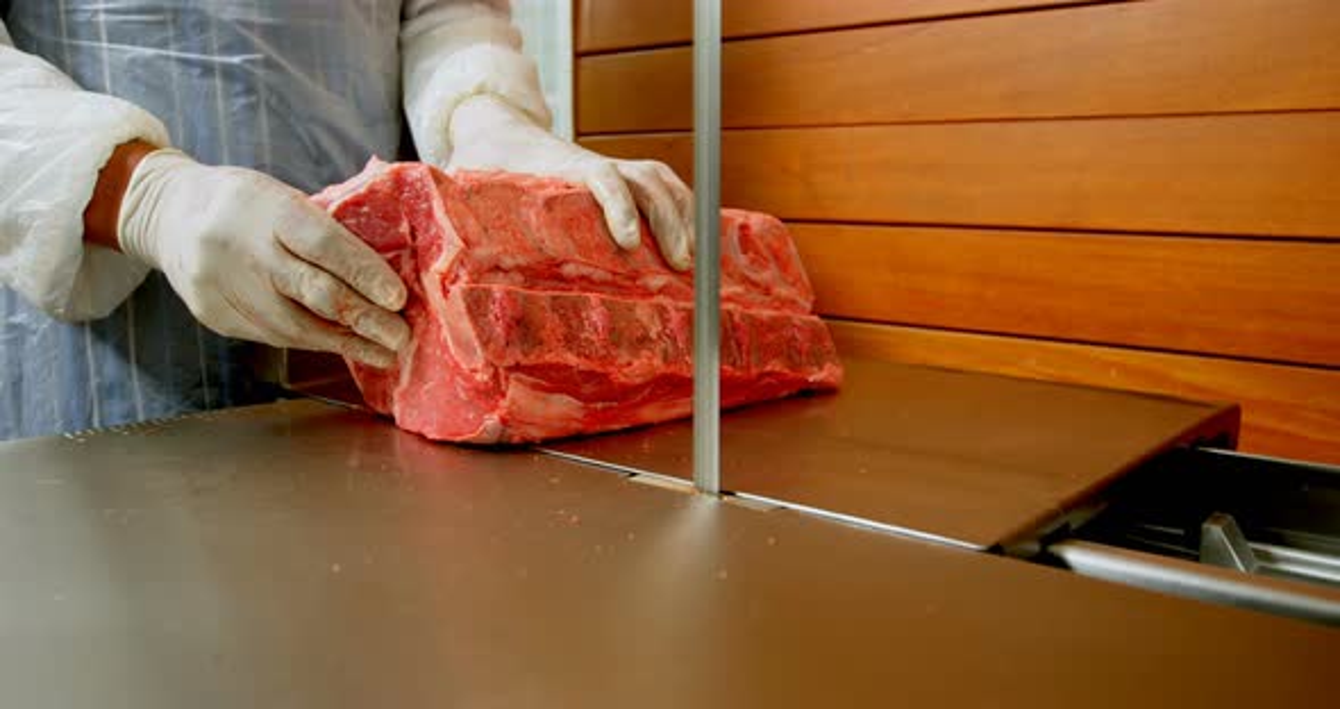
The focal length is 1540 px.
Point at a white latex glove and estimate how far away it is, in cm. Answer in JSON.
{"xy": [262, 260], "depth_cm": 88.1}
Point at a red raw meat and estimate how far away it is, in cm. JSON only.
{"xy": [564, 307], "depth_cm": 91.5}
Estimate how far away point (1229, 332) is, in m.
1.16
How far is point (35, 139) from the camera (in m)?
0.92
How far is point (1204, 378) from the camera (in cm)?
118.1
